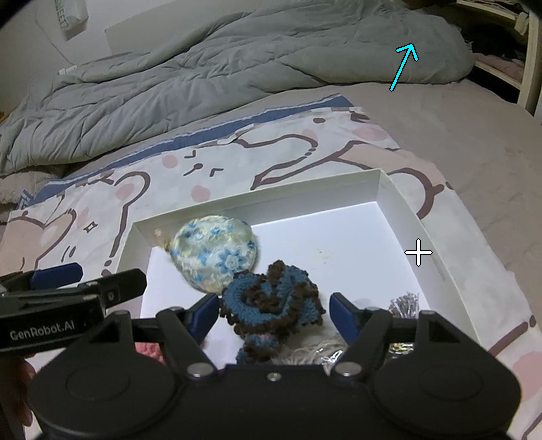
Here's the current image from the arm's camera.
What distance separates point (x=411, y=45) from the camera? 57.3 centimeters.
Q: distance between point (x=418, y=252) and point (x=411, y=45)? 79.9 centimeters.
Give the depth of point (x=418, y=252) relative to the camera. 22.3 centimeters.
